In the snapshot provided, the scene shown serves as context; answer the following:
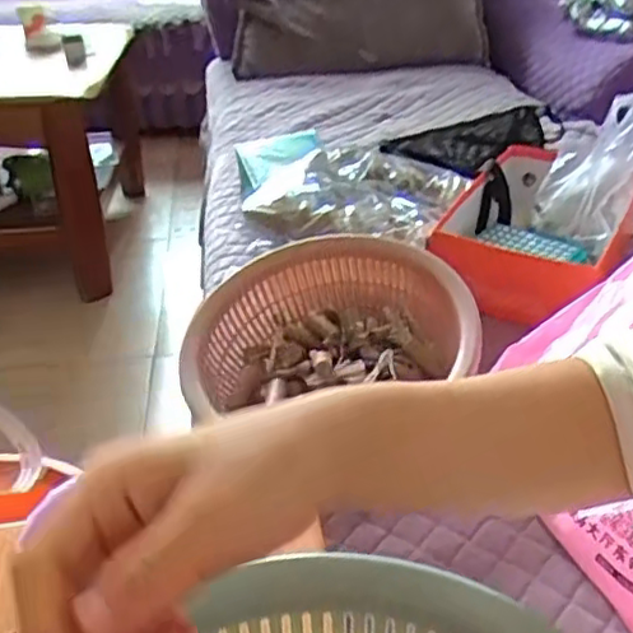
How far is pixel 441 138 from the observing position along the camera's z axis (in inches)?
43.95

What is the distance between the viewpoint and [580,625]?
562 millimetres

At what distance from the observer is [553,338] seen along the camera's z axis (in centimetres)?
75.0

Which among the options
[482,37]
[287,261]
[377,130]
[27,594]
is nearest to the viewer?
[27,594]

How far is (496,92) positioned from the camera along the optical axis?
5.046 feet

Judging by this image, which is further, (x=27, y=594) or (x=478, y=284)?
(x=478, y=284)

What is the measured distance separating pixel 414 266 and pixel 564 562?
1.104ft

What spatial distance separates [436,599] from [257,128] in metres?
1.199

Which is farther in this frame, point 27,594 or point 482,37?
point 482,37

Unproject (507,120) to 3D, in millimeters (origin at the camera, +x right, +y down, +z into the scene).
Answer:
(294, -302, 1184)

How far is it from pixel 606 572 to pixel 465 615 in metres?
0.273

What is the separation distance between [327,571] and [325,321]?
1.575 ft

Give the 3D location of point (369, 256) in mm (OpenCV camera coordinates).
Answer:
(57, -64, 830)

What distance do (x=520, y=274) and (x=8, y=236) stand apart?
129.0 centimetres

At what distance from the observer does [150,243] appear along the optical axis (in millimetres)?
1994

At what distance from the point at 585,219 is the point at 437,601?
656 mm

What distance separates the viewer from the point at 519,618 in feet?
1.107

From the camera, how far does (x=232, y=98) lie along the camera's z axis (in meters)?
1.608

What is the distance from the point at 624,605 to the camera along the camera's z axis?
55.4cm

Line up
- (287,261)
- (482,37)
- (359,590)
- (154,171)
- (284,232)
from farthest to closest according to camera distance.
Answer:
(154,171), (482,37), (284,232), (287,261), (359,590)

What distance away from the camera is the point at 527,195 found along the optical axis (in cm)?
109.2

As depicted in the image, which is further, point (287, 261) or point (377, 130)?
point (377, 130)

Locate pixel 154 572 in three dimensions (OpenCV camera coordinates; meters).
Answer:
(-0.047, 0.075, 0.230)
